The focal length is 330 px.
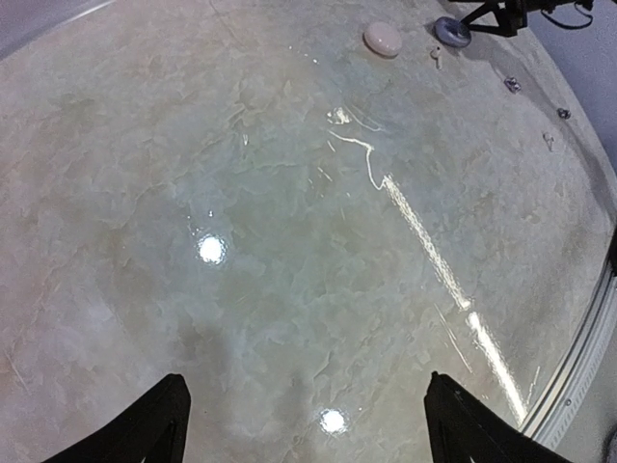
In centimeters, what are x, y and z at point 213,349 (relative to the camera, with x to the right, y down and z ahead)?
(-7.2, 9.6, 23.7)

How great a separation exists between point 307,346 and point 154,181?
18.5 cm

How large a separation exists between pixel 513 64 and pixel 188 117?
548mm

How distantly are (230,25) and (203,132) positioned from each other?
0.138 meters

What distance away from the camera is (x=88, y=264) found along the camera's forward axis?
220mm

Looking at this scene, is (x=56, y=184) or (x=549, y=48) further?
(x=549, y=48)

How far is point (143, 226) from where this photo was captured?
240 mm

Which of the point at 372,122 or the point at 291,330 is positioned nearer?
the point at 291,330

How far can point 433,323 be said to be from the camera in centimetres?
29.7

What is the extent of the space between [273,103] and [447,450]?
0.295 meters

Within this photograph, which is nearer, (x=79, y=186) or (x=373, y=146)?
(x=79, y=186)

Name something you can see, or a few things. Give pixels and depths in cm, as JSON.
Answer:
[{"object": "table", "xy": [308, 424], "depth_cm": 24.4}]

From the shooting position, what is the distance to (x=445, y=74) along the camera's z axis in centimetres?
38.1

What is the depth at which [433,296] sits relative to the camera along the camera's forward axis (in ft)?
0.994

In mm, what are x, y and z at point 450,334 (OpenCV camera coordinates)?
(148, 110, 301)

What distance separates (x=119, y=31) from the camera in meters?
0.264

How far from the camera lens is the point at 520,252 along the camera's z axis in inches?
14.03

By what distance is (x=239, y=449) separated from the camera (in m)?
0.223
